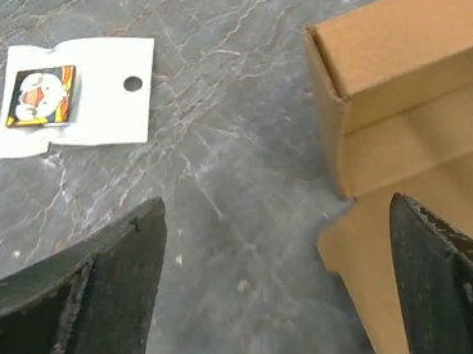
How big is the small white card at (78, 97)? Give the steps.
True size ≈ 6.2 cm
Endpoints: (4, 97), (149, 97)
Apparent size = 149 - 4 = 145 px
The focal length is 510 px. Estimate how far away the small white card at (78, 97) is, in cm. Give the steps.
Depth = focal length × true size / apparent size = 510 × 6.2 / 145 = 21.8 cm
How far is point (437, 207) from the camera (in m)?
0.20
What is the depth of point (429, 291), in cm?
11.1
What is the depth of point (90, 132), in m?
0.20
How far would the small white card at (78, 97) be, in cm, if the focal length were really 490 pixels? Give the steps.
Depth = focal length × true size / apparent size = 490 × 6.2 / 145 = 21.0 cm
